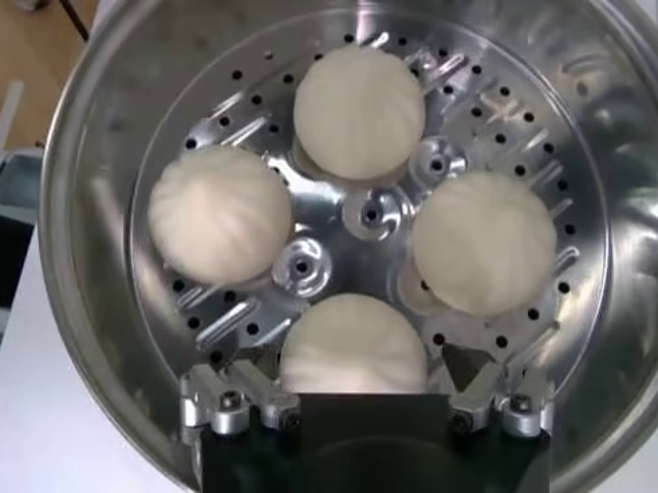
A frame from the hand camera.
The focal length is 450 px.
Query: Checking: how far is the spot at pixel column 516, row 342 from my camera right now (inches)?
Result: 10.1 inches
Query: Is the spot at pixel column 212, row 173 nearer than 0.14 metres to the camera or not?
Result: No
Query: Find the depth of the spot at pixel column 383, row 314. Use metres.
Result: 0.243 metres
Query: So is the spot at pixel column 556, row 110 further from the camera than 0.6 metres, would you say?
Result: No
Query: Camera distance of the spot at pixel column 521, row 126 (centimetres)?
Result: 26.7 centimetres
